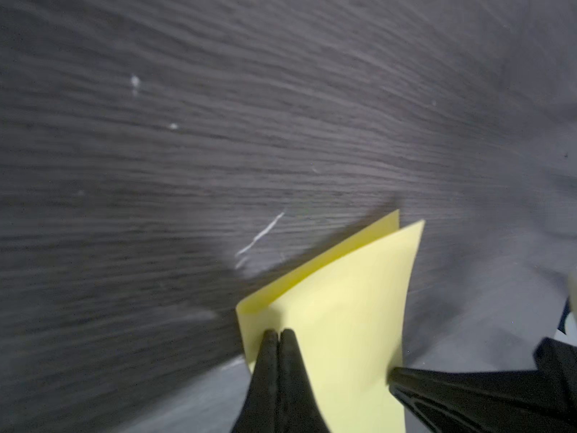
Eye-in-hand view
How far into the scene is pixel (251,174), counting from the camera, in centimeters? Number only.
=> 8
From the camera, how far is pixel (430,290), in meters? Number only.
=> 0.17
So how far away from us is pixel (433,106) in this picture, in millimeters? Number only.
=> 130
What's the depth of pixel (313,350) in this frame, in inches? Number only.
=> 5
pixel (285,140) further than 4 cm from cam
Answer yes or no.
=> Yes
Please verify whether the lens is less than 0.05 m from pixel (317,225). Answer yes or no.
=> No
